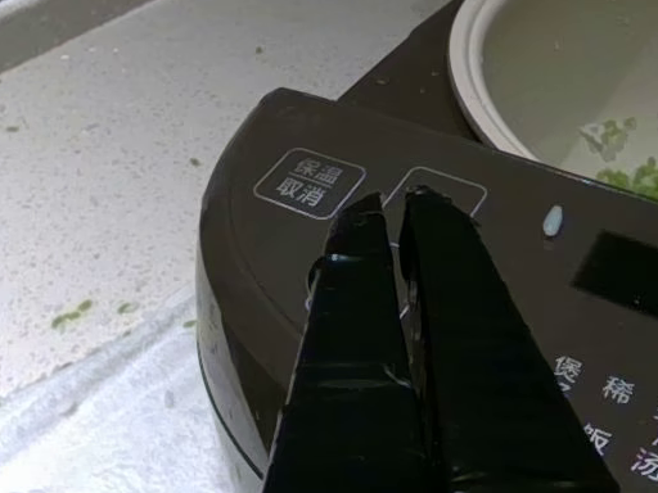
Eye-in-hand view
1. Between the spot at pixel (620, 234) and the spot at pixel (7, 443), which is at greater depth? Answer in a sentence.
Of the spot at pixel (620, 234) and the spot at pixel (7, 443), the one sitting further away is the spot at pixel (7, 443).
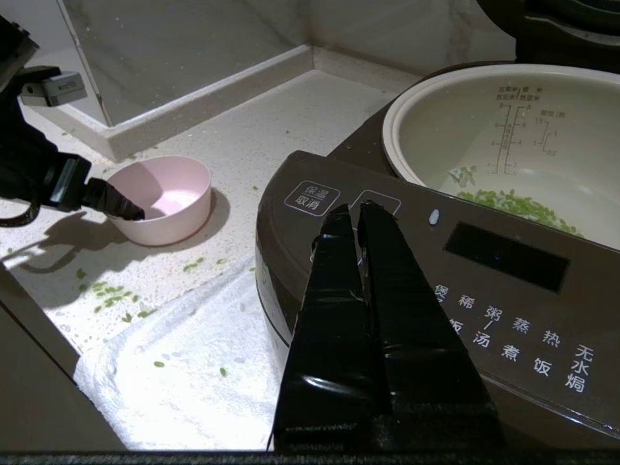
2. Between the rice cooker at pixel (494, 310) and the spot at pixel (90, 82), which is at greater depth? Answer in a sentence.
Of the rice cooker at pixel (494, 310) and the spot at pixel (90, 82), the one sitting further away is the spot at pixel (90, 82).
